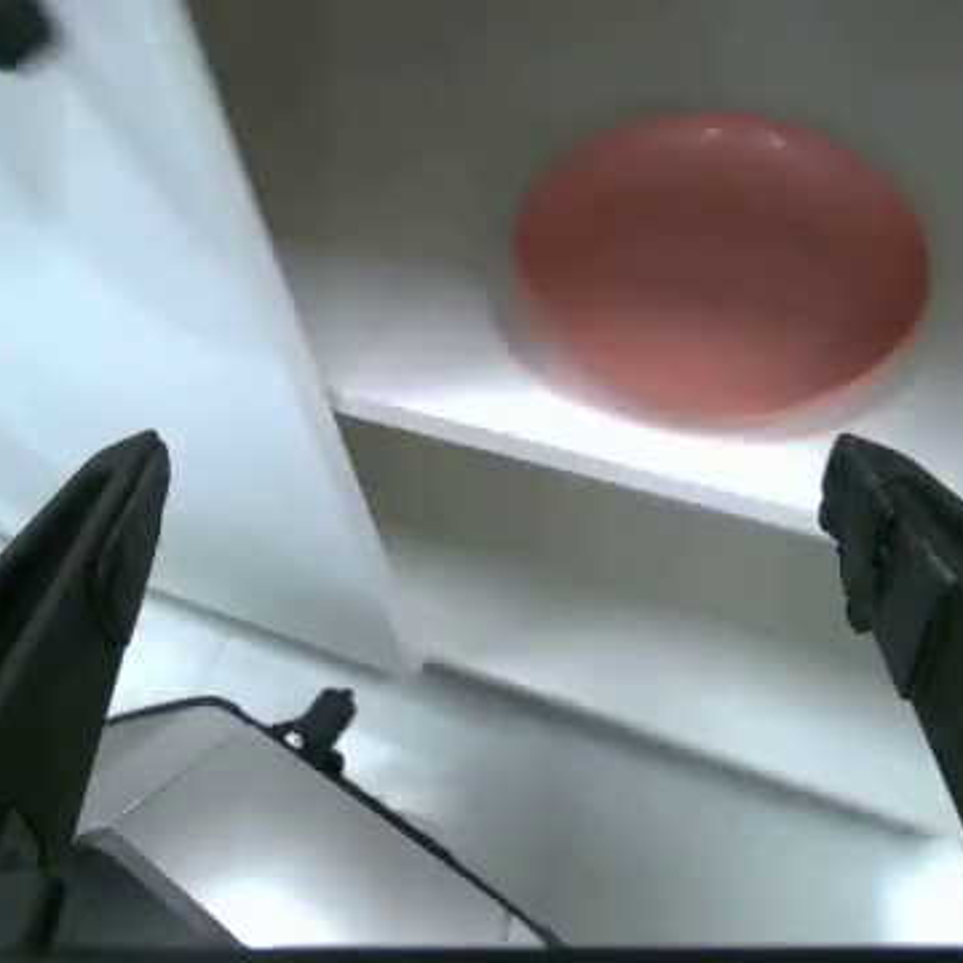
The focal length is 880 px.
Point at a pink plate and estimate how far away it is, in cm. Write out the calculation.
Pixel: (720, 244)
Endpoints: (522, 294), (922, 237)
Size in pixels = √((922 − 522)² + (294 − 237)²) = 404 px
Real size ≈ 14.7 cm
Depth = focal length × real size / size in pixels = 880 × 14.7 / 404 = 32.0 cm
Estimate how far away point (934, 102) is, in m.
0.384
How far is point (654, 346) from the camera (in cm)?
32.7
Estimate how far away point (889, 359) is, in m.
0.320
